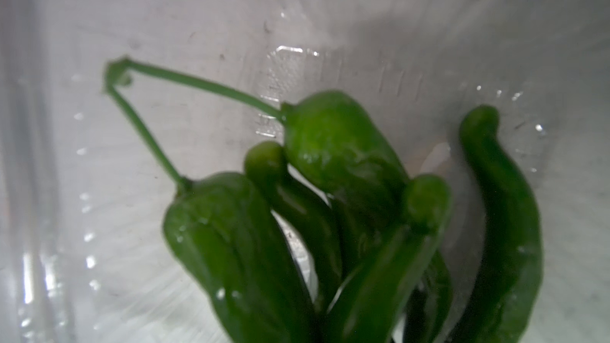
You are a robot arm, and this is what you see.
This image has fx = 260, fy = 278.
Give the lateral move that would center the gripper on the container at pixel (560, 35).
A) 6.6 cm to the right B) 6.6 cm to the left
A

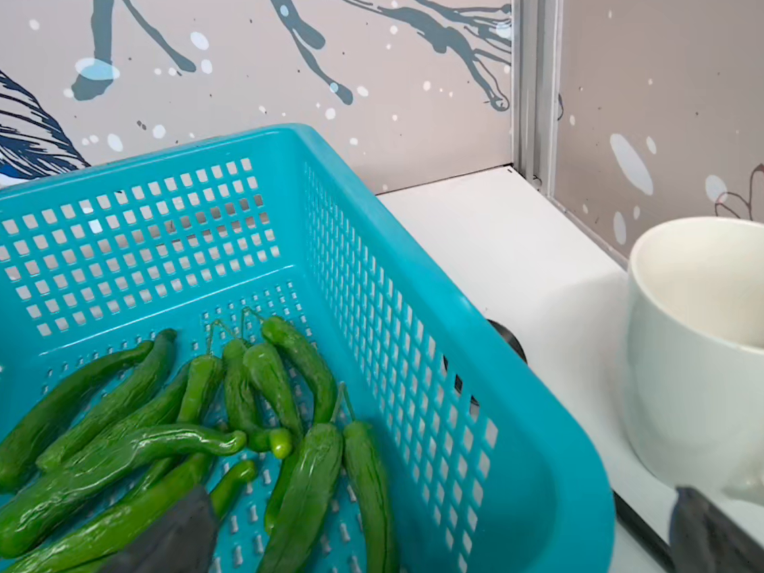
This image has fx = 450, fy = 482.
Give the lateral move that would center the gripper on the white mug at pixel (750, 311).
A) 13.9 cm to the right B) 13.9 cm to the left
A

